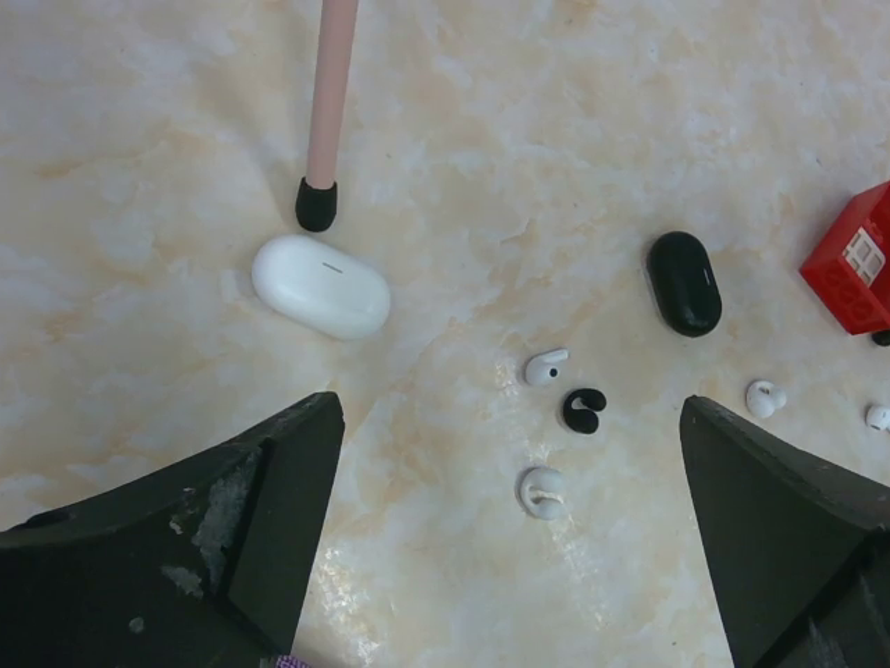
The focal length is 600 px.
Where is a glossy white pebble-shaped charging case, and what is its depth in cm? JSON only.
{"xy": [317, 285], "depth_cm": 28.3}
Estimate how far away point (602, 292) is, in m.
0.368
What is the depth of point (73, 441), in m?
0.257
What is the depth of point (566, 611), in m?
0.324
